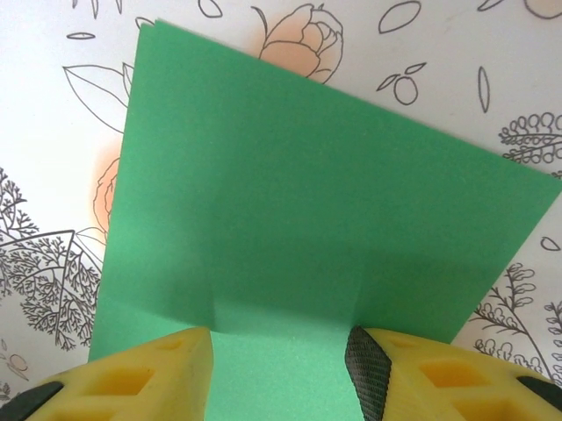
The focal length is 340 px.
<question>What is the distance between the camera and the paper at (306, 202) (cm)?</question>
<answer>8.2 cm</answer>
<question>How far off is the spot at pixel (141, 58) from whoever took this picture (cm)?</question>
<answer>8.0 cm</answer>
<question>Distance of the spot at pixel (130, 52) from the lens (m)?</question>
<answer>0.081 m</answer>
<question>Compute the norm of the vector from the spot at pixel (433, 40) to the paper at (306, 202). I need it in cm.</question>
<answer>4.2 cm</answer>
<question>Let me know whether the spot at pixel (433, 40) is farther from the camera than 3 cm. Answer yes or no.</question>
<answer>yes</answer>
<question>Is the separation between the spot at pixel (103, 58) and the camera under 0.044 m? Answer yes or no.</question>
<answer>no</answer>
